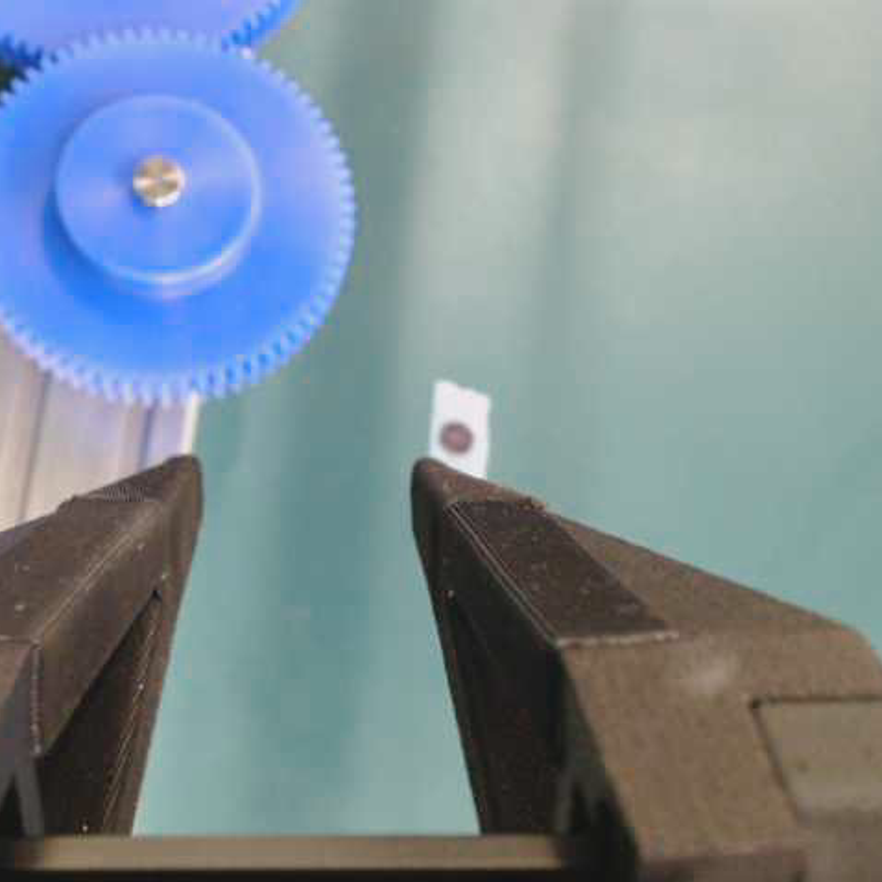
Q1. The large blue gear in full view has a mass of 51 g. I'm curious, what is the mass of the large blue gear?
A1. 51 g

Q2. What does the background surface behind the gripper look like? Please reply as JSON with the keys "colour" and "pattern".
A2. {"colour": "pale blue-green", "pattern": "plain"}

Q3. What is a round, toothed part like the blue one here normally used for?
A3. Transmitting rotation between machine parts

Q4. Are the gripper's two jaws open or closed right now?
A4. Open

